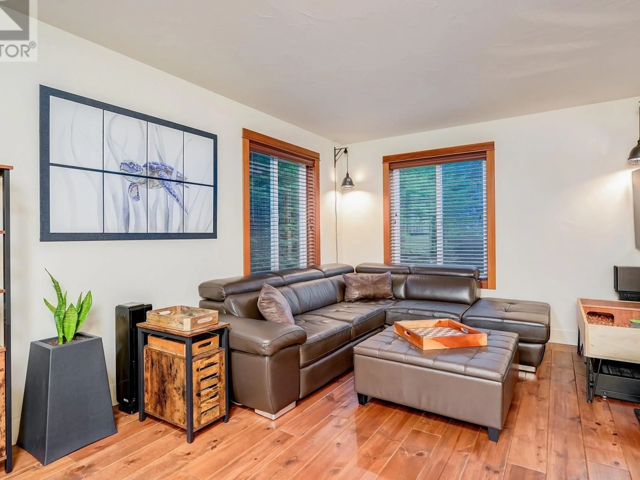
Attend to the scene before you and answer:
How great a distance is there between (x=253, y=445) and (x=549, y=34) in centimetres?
329

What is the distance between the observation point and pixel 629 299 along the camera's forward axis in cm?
369

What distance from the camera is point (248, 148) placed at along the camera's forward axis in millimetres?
3845

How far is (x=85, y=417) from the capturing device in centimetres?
217

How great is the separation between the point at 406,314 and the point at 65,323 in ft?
9.68

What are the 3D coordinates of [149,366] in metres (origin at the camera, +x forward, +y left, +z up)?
(2.47, 1.15, -0.85)

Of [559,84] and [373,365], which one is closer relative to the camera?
[373,365]

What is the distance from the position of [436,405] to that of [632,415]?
138 centimetres

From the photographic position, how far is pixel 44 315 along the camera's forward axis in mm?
2330

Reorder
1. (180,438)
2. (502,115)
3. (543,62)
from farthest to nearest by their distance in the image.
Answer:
(502,115) → (543,62) → (180,438)

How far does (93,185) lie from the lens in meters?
2.52

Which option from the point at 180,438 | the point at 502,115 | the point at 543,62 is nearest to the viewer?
the point at 180,438

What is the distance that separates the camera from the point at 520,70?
302cm

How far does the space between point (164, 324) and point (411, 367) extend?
164 centimetres

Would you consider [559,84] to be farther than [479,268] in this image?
No

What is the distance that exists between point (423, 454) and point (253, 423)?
1093mm

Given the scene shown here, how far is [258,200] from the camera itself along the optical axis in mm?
4138

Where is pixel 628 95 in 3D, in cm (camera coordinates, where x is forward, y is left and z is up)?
(361, -306, 144)

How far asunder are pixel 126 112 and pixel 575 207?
14.7ft

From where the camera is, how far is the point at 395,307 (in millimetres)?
3975

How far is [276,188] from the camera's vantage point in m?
4.43

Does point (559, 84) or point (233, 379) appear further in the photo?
point (559, 84)

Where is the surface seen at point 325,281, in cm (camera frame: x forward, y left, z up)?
(424, -6, -48)
